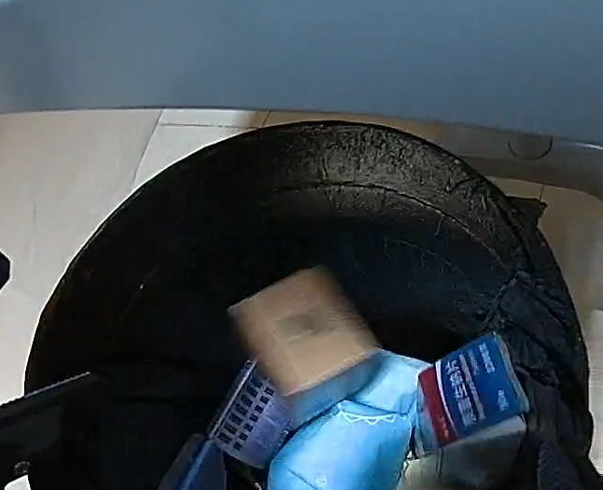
Is the separation between point [206, 6] and the camera under 50 millimetres? Format: JSON
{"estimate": false}
Depth-wise, which is further back, point [186, 167] or point [386, 352]? Format: JSON
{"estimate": "point [386, 352]"}
Can you tell how far point [303, 136] is from the camera (millimetres)? Format: JSON
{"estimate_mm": 243}
Could you estimate how far point [251, 146] is from the camera (millimetres)? Format: JSON
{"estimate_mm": 252}
How far does point [31, 105] lie from the point of view of this shot (millimetres)? Format: JSON
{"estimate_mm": 114}
Measure the straight-line distance from point [31, 105] to point [424, 323]. (in millimetres) Format: JSON
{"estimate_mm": 234}
Point [424, 323]: less than 170 millimetres from camera? Format: JSON
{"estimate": false}
